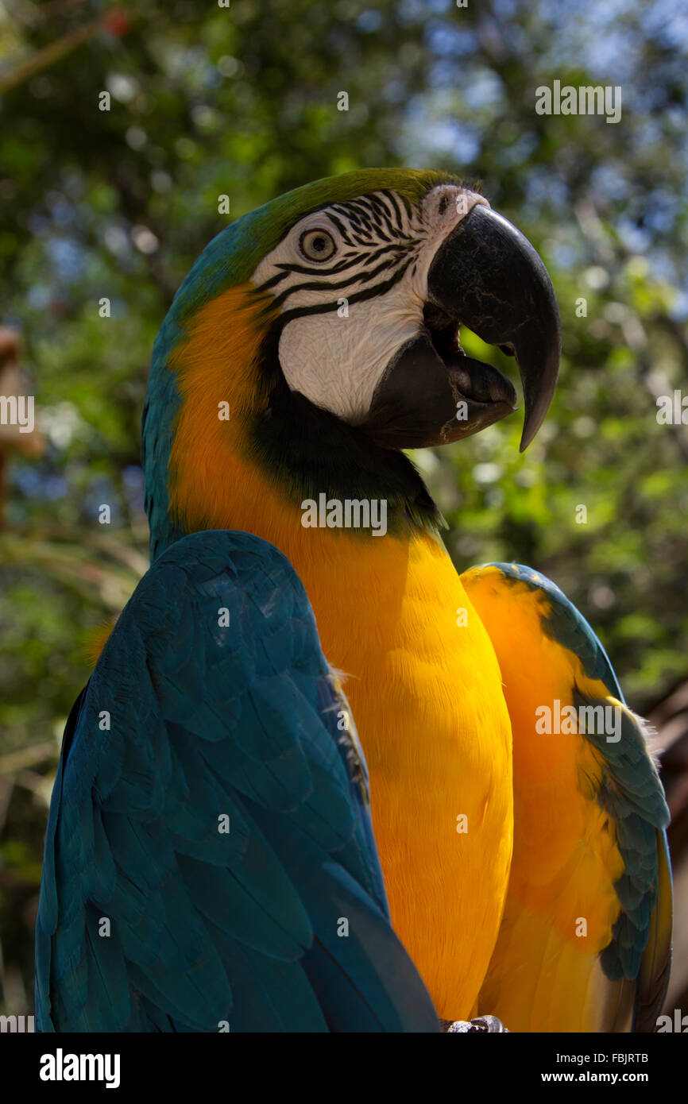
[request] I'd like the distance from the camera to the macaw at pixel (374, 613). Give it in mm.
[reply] Seen from the camera, the macaw at pixel (374, 613) lies at a depth of 382 millimetres.
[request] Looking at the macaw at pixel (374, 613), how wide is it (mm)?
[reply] Width-wise, the macaw at pixel (374, 613) comes in at 157 millimetres.
